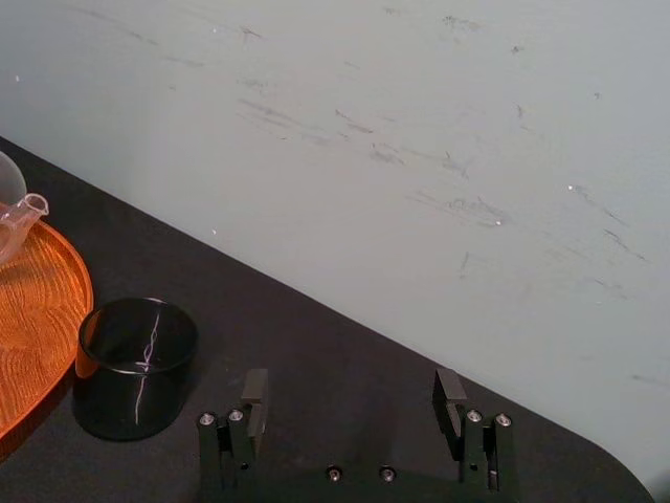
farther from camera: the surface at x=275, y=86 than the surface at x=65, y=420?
Yes
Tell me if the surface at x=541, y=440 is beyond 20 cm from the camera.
Yes
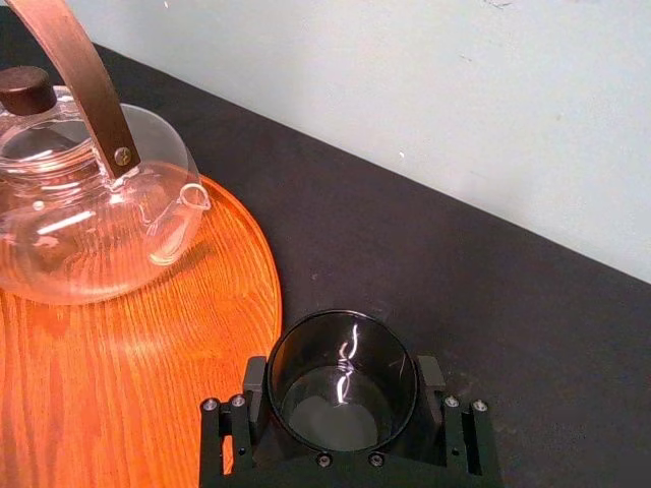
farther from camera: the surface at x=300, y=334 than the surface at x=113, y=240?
No
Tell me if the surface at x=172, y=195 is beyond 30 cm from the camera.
No
